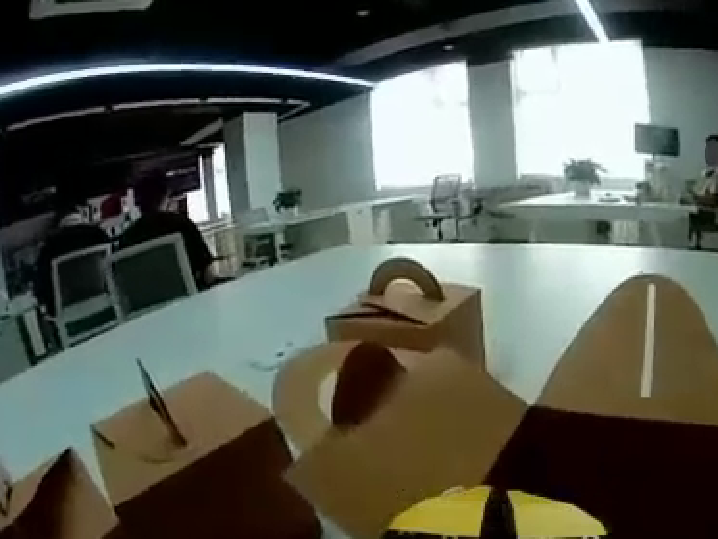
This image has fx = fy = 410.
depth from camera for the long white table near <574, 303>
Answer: Close to 0.49 m.
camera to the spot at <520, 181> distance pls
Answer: I'd say 4.23 m.
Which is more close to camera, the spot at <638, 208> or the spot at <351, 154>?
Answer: The spot at <638, 208> is closer to the camera.
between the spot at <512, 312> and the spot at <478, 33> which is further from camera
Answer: I think the spot at <478, 33>.
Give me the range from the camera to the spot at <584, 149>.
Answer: Depth: 3.76 m.
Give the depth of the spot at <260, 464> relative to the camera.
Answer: About 0.17 m from the camera.
